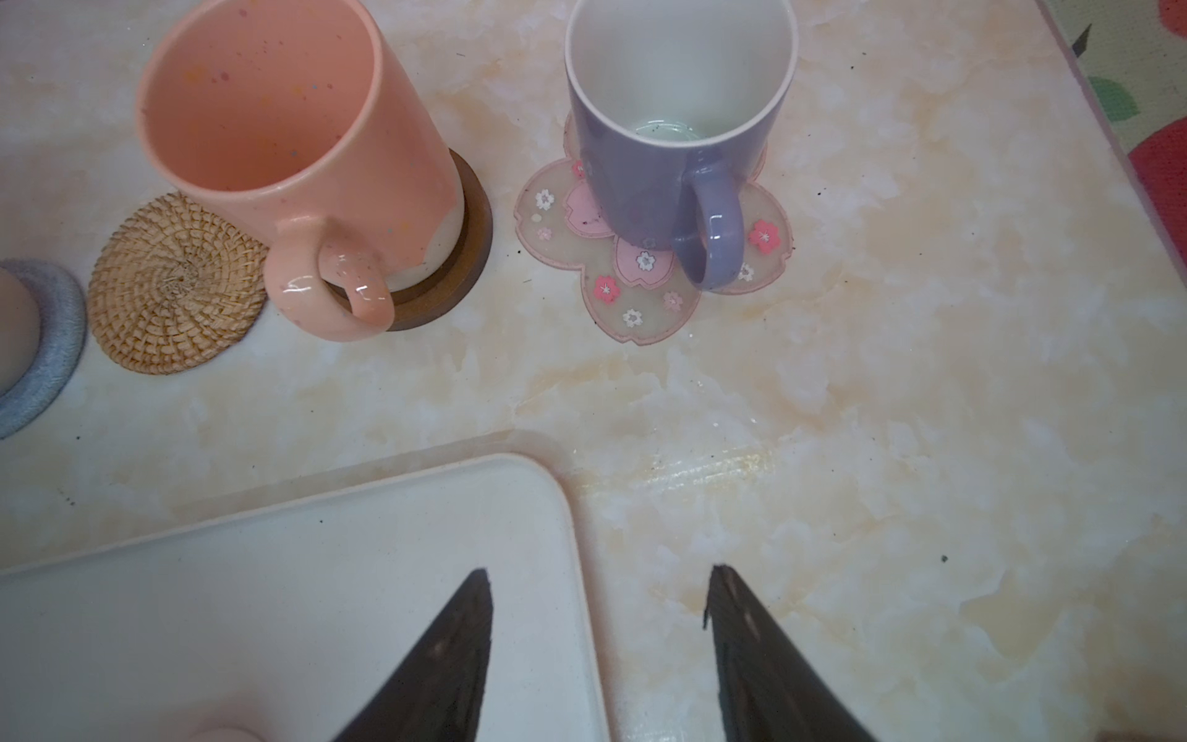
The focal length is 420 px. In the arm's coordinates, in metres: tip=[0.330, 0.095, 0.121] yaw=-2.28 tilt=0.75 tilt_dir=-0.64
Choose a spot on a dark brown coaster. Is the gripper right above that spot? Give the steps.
Dark brown coaster: at (475, 224)
Where the gripper would land: (612, 541)
Gap right in the picture: about -0.076 m
Gap up in the picture: about 0.155 m
Picture right, in the arm's axes = (cos(yaw), sin(yaw)) = (cos(-2.28), sin(-2.28)) = (-0.651, -0.759)
Picture up, in the arm's axes = (-sin(yaw), cos(yaw)) = (0.759, -0.651)
Move = gap right * picture right + gap up * picture up = -0.076 * (-0.651, -0.759) + 0.155 * (0.759, -0.651) = (0.167, -0.043) m
Goal = tip + move = (0.330, 0.095) + (0.167, -0.043) = (0.497, 0.052) m
Distance to move = sqrt(0.167^2 + (-0.043)^2) = 0.172 m
Lined up (within 0.02 m)? 0.172 >= 0.02, so no
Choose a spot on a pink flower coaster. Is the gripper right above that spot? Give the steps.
Pink flower coaster: at (642, 302)
Where the gripper would land: (612, 541)
Gap right in the picture: about 0.017 m
Gap up in the picture: about 0.114 m
Picture right, in the arm's axes = (cos(yaw), sin(yaw)) = (cos(-2.28), sin(-2.28)) = (-0.651, -0.759)
Picture up, in the arm's axes = (-sin(yaw), cos(yaw)) = (0.759, -0.651)
Move = gap right * picture right + gap up * picture up = 0.017 * (-0.651, -0.759) + 0.114 * (0.759, -0.651) = (0.075, -0.087) m
Goal = tip + move = (0.330, 0.095) + (0.075, -0.087) = (0.405, 0.008) m
Distance to move = sqrt(0.075^2 + (-0.087)^2) = 0.115 m
Lined up (within 0.02 m)? 0.115 >= 0.02, so no
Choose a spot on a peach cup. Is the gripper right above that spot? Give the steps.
Peach cup: at (289, 141)
Where the gripper would land: (612, 541)
Gap right in the picture: about -0.154 m
Gap up in the picture: about 0.171 m
Picture right, in the arm's axes = (cos(yaw), sin(yaw)) = (cos(-2.28), sin(-2.28)) = (-0.651, -0.759)
Picture up, in the arm's axes = (-sin(yaw), cos(yaw)) = (0.759, -0.651)
Move = gap right * picture right + gap up * picture up = -0.154 * (-0.651, -0.759) + 0.171 * (0.759, -0.651) = (0.230, 0.006) m
Goal = tip + move = (0.330, 0.095) + (0.230, 0.006) = (0.560, 0.101) m
Distance to move = sqrt(0.230^2 + 0.006^2) = 0.230 m
Lined up (within 0.02 m)? 0.230 >= 0.02, so no
